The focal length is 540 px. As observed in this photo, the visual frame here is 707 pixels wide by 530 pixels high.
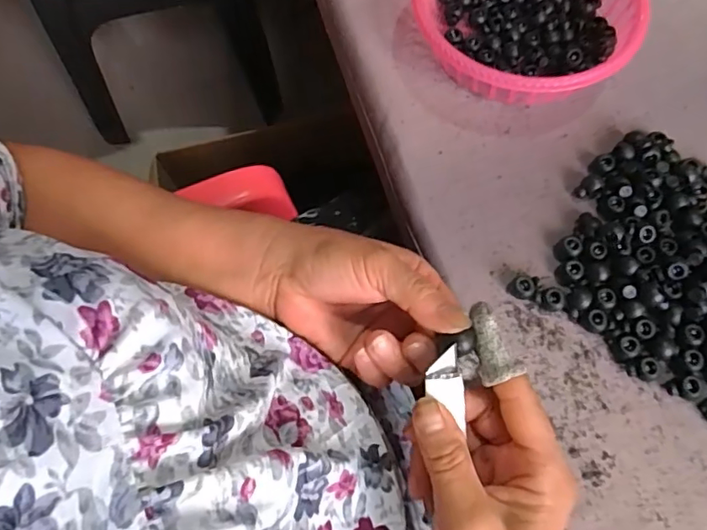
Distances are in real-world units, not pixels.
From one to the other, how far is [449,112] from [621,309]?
0.619 feet

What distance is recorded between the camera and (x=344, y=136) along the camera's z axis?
2.776 feet

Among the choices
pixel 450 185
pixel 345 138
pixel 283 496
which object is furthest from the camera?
pixel 345 138

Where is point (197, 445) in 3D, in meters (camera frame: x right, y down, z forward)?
(-0.056, 0.065, 0.202)

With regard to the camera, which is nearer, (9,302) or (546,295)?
(9,302)

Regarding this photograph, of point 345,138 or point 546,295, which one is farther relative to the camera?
point 345,138

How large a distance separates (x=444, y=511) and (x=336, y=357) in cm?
10.5

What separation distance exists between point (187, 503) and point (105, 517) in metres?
0.028

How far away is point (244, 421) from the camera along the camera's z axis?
0.234m

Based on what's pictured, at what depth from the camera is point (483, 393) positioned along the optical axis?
280 mm

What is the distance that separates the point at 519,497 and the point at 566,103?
291 millimetres

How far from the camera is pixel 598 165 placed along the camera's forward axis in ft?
1.242

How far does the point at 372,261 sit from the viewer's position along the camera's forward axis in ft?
0.934

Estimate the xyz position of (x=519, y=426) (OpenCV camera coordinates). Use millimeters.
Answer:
(80, 76, 258)

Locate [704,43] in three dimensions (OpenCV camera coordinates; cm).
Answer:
(28.7, -18.1, 41.8)

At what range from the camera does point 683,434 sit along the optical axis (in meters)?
0.321

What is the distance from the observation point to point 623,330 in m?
0.335

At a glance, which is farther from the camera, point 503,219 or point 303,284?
point 503,219

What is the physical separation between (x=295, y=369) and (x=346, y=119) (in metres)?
0.594

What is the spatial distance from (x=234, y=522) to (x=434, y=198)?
250mm

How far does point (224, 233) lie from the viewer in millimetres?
321

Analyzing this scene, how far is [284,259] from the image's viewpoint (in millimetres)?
305

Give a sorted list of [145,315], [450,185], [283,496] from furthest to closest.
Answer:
[450,185], [283,496], [145,315]
